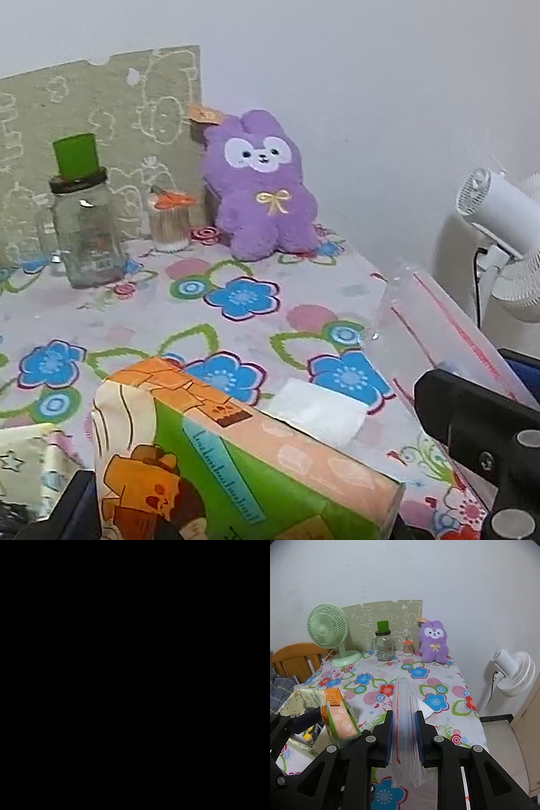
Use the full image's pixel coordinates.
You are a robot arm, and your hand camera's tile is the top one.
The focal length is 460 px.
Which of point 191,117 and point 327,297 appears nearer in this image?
point 327,297

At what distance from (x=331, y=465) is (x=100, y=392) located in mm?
55

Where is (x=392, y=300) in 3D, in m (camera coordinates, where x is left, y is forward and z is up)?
(-0.038, 0.142, -0.009)

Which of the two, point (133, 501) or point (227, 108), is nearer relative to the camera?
point (133, 501)

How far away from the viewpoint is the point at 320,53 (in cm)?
67.1

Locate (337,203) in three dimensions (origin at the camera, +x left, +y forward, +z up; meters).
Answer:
(-0.117, 0.790, 0.116)

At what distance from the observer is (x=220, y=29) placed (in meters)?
0.61

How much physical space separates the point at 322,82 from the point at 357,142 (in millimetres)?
117

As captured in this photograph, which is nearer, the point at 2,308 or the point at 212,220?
the point at 2,308

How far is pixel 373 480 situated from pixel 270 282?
0.47m

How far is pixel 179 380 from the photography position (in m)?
0.10

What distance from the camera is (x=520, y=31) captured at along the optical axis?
74.9cm

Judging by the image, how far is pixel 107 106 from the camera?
60.7 centimetres

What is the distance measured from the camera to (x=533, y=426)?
0.08m

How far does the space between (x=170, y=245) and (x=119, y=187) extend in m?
0.12

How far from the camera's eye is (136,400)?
0.315ft

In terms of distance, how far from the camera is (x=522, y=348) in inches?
45.35
